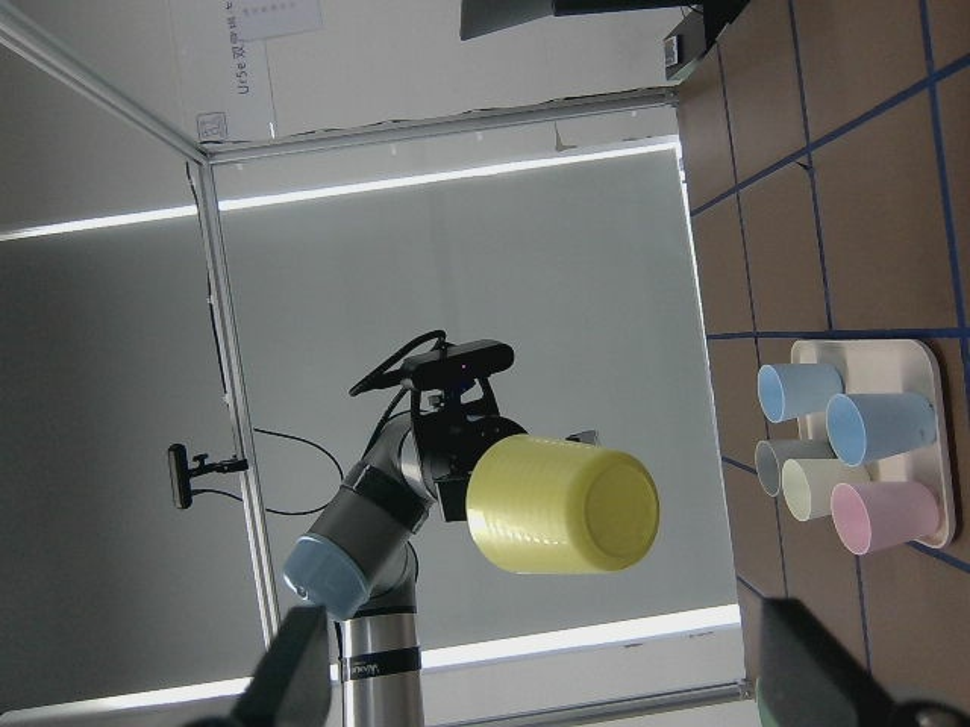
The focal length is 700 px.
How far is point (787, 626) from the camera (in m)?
0.132
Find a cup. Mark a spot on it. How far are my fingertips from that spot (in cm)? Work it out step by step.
Where the fingertips would meet: at (539, 617), depth ≈ 16.0 cm
Cup: at (876, 515), depth ≈ 71.8 cm
Ahead = object depth - fingertip depth = 71.8 - 16.0 = 55.8 cm
Right of the fingertips ≈ 38.5 cm
Down from the fingertips ≈ 9.8 cm
Total distance = sqrt(ahead^2 + right^2 + down^2) = sqrt(55.8^2 + 38.5^2 + 9.8^2) = 68.5 cm
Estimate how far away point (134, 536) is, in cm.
253.5
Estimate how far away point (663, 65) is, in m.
1.412
